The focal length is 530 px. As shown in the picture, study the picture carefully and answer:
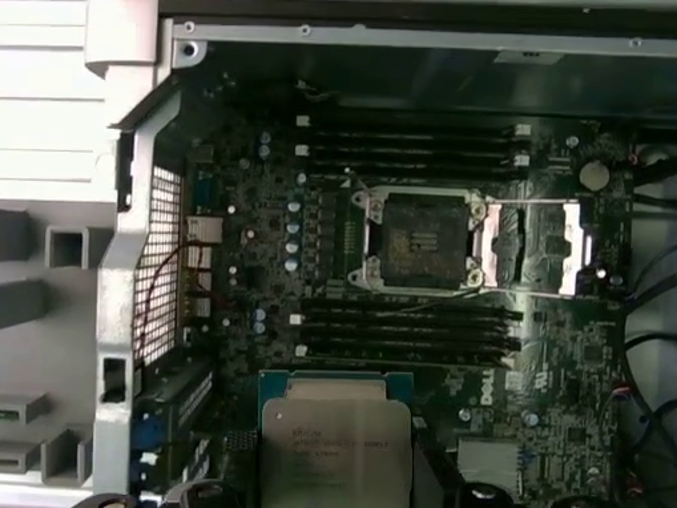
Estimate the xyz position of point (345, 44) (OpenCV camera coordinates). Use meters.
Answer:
(0.003, -0.089, 0.223)

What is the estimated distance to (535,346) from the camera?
38.0 cm

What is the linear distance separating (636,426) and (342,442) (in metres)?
0.324

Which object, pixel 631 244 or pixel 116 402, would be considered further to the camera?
pixel 631 244

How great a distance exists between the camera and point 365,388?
160 mm

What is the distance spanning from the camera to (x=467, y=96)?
32.9 centimetres

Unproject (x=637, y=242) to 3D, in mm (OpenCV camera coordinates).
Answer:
(214, -8, 390)

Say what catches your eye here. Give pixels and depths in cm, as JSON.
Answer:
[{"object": "cpu", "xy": [333, 470], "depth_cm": 15.1}]

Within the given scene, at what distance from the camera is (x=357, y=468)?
0.151 metres

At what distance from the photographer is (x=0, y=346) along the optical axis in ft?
1.263

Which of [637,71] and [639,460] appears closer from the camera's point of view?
[637,71]

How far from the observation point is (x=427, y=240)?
0.372 m

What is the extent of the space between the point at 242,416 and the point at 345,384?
0.778 ft

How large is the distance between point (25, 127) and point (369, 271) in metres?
0.284

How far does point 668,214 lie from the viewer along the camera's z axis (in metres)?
0.392

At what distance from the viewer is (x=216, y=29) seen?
22.0 centimetres

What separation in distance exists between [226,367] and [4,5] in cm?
32.5

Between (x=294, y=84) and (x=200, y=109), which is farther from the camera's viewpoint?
(x=294, y=84)
